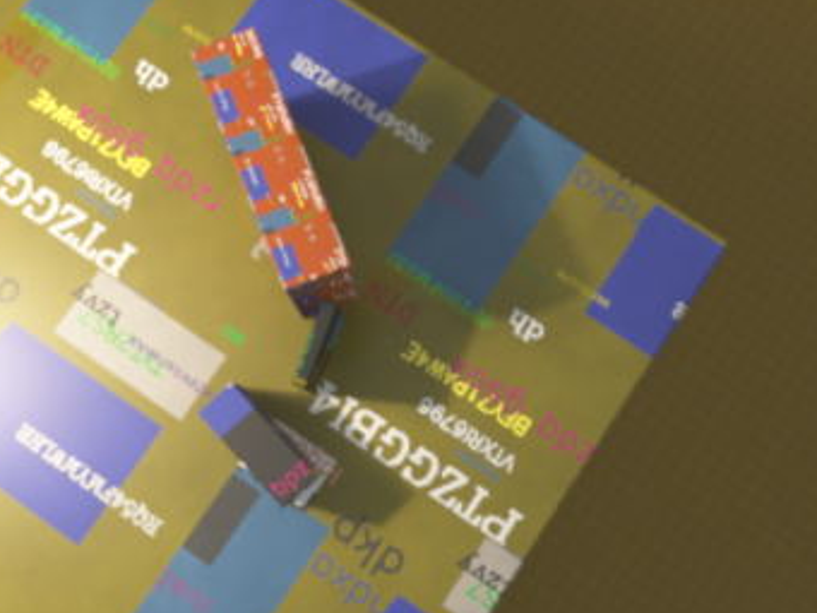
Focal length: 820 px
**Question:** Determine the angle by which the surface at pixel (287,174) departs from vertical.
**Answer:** 90 deg

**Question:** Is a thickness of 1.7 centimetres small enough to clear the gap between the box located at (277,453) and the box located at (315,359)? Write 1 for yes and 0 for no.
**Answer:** 1

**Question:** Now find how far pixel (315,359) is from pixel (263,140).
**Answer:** 13.5 centimetres

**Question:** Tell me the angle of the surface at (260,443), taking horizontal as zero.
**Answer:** 1 deg

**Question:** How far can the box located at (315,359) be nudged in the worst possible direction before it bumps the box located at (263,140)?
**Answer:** 0.5 centimetres

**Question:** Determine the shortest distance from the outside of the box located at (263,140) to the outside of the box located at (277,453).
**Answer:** 6.3 centimetres

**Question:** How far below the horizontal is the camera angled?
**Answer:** 80 deg

